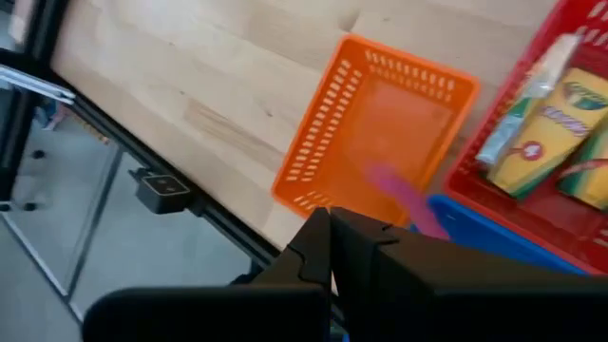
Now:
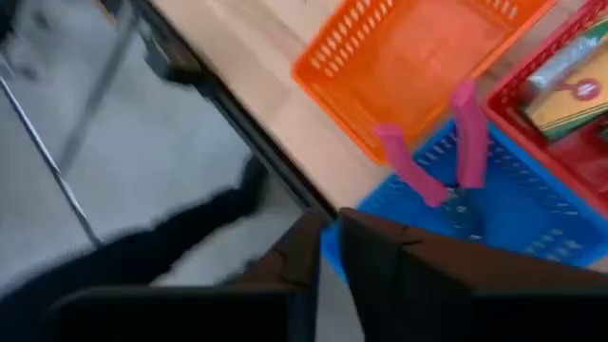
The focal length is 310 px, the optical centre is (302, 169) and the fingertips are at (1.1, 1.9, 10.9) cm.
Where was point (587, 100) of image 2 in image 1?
[536, 159]
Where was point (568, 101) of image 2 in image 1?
[520, 162]
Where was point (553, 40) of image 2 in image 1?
[487, 118]
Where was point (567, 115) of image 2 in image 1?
[525, 174]
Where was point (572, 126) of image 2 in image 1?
[534, 184]
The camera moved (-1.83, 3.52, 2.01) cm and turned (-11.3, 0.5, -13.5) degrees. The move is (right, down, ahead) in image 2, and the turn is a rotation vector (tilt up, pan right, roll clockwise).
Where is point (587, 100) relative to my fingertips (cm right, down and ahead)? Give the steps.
Same point in image 1: (536, 159)
Lens distortion: small
Corrected for the turn = (536, 159) rotated by (11.3, -0.5, 13.5) degrees = (537, 153)
Parallax in y = 153 - 100 = 53 px
Pixels from centre = 153 - 169 = -16 px
Depth = (focal length * move down - pixels from centre * move ahead) / parallax = (310 * 3.52 - (-16) * 2.01) / 53 = (1091.2 - (-32.16)) / 53 = 1123.36 / 53 = 21.2 cm
Right of the camera ≈ 19.7 cm
Down from the camera ≈ -4.8 cm
Offset = (right, down, depth) - fingertips = (19.7, -4.8, 21.2) - (1.1, 1.9, 10.9) = (18.6, -6.7, 10.3) cm
Between the fingers? no
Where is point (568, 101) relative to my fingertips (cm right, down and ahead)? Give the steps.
Same point in image 1: (520, 162)
Lens distortion: small
Corrected for the turn = (520, 162) rotated by (11.3, -0.5, 13.5) degrees = (520, 152)
Parallax in y = 152 - 101 = 51 px
Pixels from centre = 152 - 169 = -17 px
Depth = (focal length * move down - pixels from centre * move ahead) / parallax = (310 * 3.52 - (-17) * 2.01) / 51 = (1091.2 - (-34.17)) / 51 = 1125.37 / 51 = 22.1 cm
Right of the camera ≈ 19.2 cm
Down from the camera ≈ -4.9 cm
Offset = (right, down, depth) - fingertips = (19.2, -4.9, 22.1) - (1.1, 1.9, 10.9) = (18.1, -6.8, 11.2) cm
Between the fingers? no
